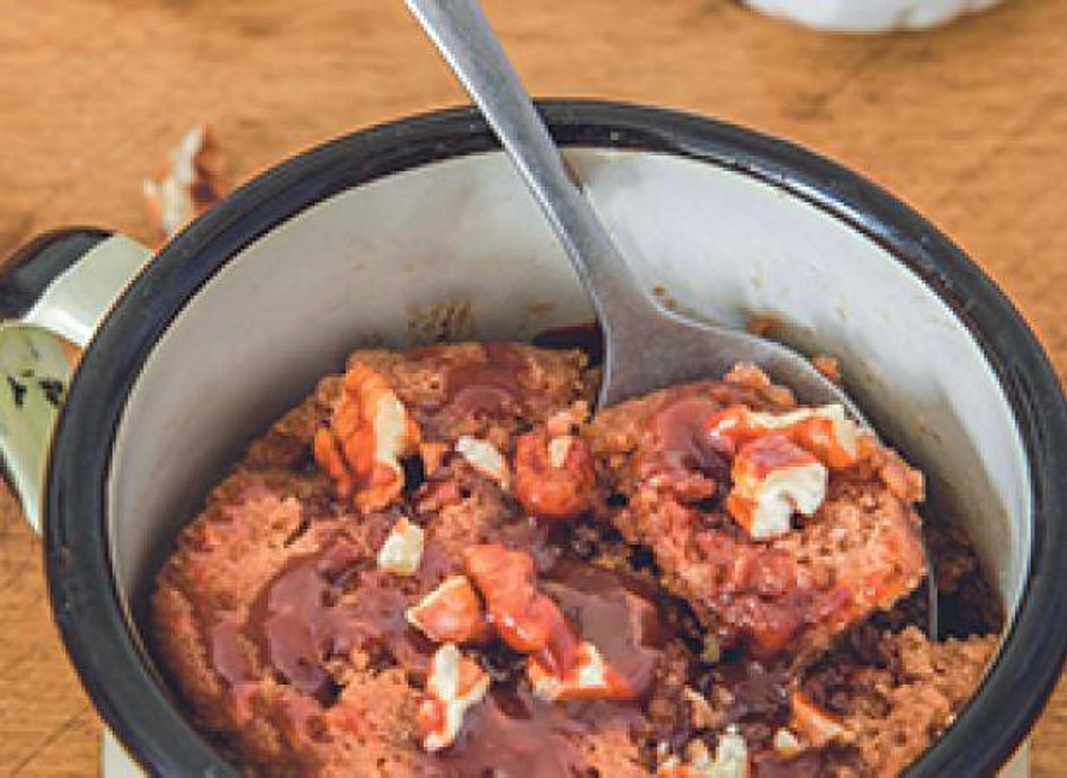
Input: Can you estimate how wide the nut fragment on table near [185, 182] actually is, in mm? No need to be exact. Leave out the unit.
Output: 7
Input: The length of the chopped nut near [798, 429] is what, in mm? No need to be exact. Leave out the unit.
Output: 13
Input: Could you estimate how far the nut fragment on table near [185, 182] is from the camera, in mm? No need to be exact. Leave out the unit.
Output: 272
